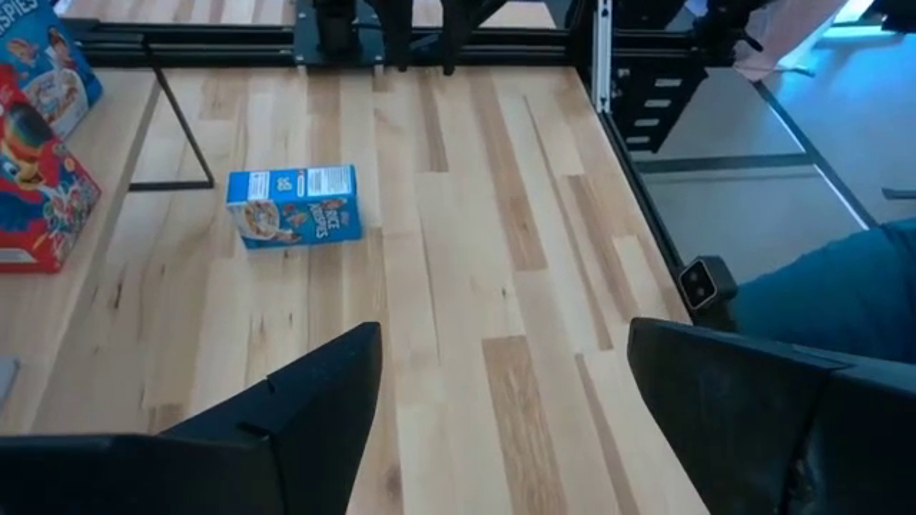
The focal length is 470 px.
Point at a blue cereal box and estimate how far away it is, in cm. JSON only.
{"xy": [294, 206], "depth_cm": 44.9}
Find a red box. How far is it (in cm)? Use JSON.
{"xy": [49, 190], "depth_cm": 28.2}
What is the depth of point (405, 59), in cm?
44.4
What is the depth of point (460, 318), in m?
0.475
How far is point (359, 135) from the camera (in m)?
0.606
